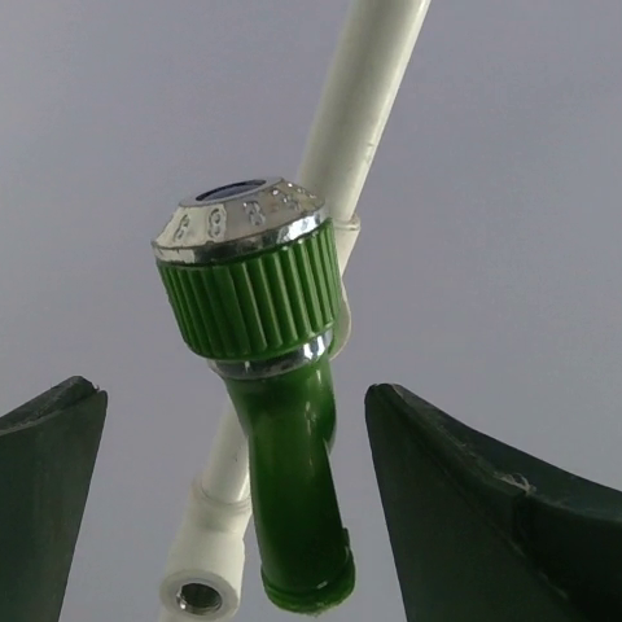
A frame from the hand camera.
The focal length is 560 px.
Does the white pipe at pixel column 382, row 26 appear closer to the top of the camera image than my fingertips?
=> yes
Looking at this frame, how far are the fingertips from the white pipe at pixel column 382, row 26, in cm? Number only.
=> 11.9
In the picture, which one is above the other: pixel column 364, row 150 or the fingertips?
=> pixel column 364, row 150
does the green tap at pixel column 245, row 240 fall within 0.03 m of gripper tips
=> no
